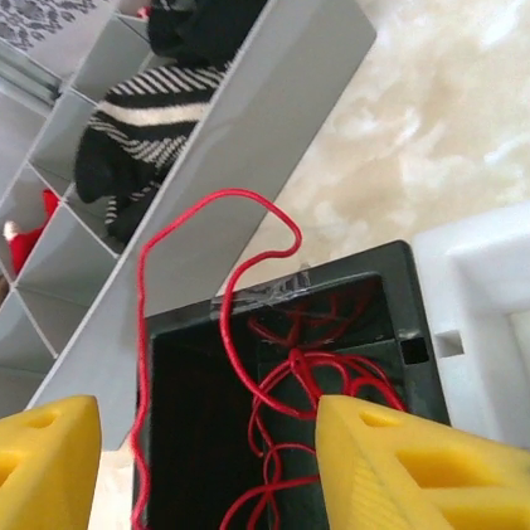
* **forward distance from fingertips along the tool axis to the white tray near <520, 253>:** 5 cm
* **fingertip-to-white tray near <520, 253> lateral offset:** 9 cm to the right
